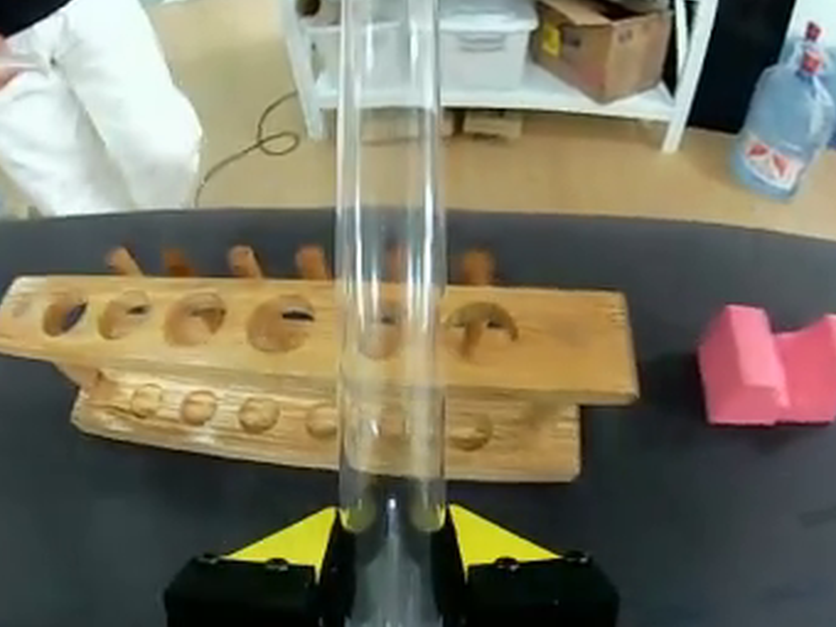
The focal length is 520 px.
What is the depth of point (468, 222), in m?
0.284
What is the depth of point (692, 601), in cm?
16.9
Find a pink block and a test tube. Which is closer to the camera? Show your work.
Pink block: pixel (738, 355), depth ≈ 19.0 cm
Test tube: pixel (387, 109), depth ≈ 9.6 cm
Depths: 9.6 < 19.0
Closer: test tube
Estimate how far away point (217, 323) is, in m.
0.161
